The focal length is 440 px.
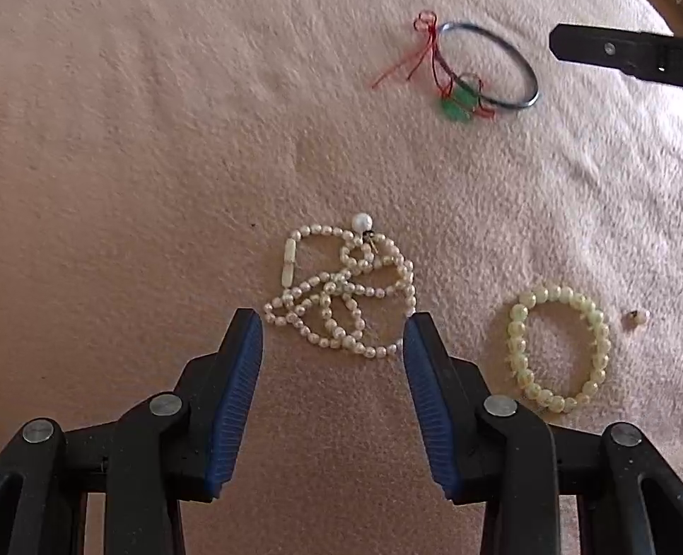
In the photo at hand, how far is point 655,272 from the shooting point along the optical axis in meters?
0.208

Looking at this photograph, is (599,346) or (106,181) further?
(599,346)

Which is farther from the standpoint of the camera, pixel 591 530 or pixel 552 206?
pixel 552 206

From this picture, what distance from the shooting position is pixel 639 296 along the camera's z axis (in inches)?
7.90

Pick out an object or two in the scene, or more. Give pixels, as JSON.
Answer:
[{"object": "tangled pearl necklace", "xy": [342, 289]}]

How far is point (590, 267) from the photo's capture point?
0.647 feet

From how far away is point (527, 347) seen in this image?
17.9 cm

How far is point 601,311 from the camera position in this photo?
0.185 metres

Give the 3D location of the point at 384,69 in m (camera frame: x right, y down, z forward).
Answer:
(0.023, -0.106, 0.205)

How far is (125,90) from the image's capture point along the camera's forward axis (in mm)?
174

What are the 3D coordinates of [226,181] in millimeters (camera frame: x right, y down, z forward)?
(-47, -39, 172)

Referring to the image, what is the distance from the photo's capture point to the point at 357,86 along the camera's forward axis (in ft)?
0.652

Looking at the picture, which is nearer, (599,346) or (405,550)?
(405,550)

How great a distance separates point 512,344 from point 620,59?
130 millimetres

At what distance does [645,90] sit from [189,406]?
0.364m

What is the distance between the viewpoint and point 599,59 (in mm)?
151

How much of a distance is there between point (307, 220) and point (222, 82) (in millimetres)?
81

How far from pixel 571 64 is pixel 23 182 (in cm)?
33.0
